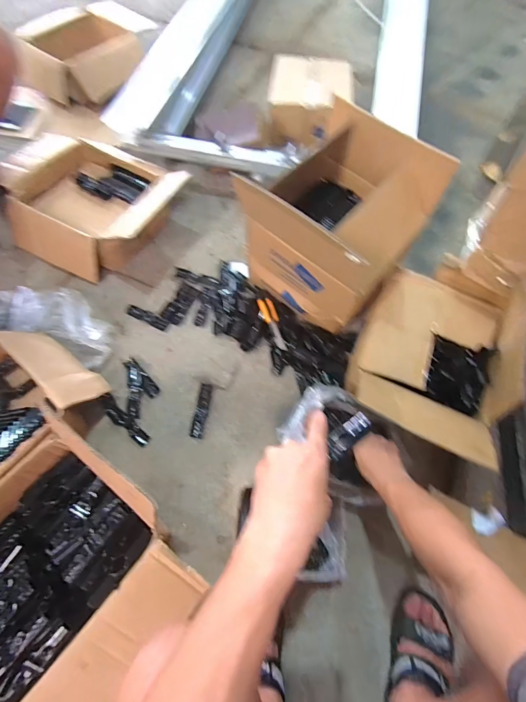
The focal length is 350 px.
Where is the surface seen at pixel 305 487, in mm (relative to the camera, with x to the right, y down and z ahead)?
(39, 127, 319)

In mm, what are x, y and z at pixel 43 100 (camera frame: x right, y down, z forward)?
(-806, -917, 1299)

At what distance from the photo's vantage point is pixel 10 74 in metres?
0.92

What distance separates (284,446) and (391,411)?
35.5 centimetres

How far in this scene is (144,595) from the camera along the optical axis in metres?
0.56

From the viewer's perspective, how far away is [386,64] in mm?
1236

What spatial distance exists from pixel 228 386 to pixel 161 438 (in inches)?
7.86

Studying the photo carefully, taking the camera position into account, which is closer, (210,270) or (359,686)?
(359,686)

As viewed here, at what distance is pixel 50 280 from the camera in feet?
3.31

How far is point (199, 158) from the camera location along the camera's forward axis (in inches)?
42.63

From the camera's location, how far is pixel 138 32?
144.4 cm

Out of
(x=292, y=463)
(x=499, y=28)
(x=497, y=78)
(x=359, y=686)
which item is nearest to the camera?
(x=292, y=463)

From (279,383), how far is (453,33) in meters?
2.02

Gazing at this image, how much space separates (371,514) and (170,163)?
1.20 metres

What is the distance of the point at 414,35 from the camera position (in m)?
1.29

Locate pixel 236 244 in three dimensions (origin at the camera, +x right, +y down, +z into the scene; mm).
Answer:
(-80, -317, 1043)

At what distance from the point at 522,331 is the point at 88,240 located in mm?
1026

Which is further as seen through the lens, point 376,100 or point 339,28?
point 339,28

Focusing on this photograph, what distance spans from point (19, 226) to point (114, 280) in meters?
0.32

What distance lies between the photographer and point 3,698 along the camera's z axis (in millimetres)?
494

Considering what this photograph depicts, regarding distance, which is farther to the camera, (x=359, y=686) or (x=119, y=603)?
(x=359, y=686)

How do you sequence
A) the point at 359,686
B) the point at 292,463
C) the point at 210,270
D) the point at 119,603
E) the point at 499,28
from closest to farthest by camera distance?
1. the point at 292,463
2. the point at 119,603
3. the point at 359,686
4. the point at 210,270
5. the point at 499,28

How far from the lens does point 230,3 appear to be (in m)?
1.43
